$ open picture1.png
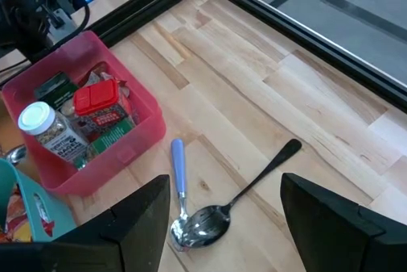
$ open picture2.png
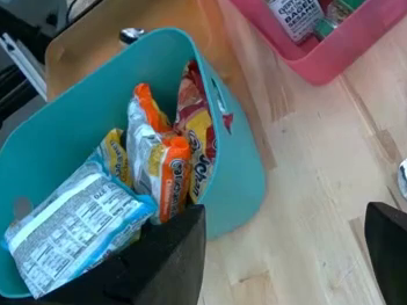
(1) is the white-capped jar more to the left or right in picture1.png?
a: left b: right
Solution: a: left
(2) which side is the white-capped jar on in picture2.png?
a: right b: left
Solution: a: right
